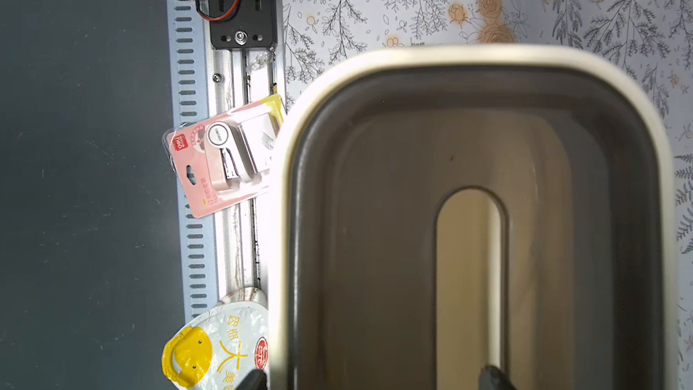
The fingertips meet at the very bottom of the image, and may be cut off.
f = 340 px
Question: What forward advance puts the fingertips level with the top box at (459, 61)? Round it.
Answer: 4 centimeters

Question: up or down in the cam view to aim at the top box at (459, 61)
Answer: up

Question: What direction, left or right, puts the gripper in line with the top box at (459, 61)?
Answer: right

